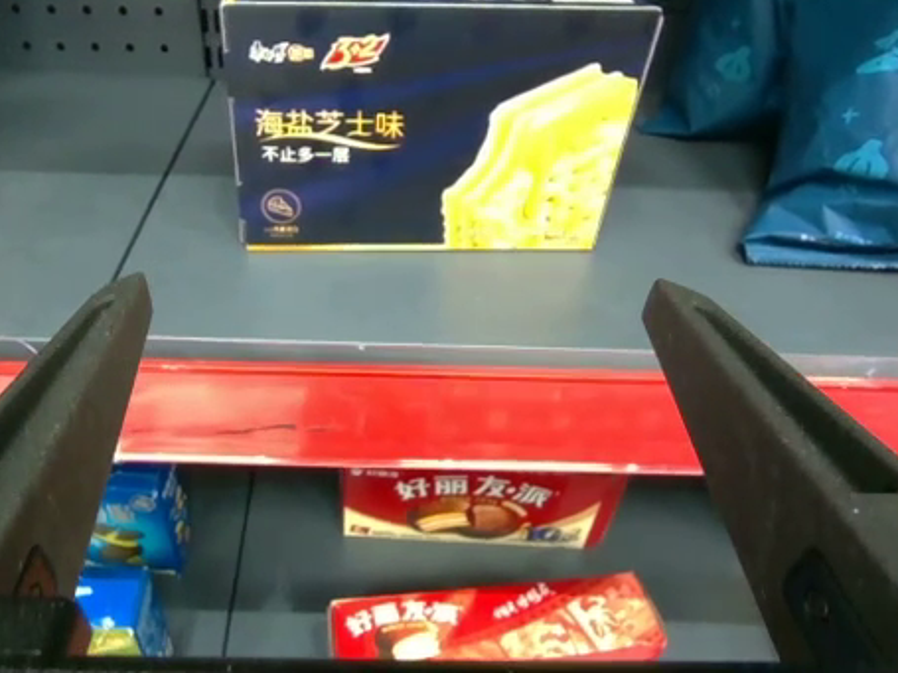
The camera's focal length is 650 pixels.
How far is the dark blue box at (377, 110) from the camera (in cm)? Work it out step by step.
Actual size ≈ 15.7 cm
Edges: (230, 112), (634, 109)
Apparent size = √((634 - 230)² + (112 - 109)²) = 404 px
Distance = focal length · actual size / apparent size = 650 · 15.7 / 404 = 25.3 cm
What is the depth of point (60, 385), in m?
0.09
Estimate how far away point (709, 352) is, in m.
0.10
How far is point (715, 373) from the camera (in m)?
0.10
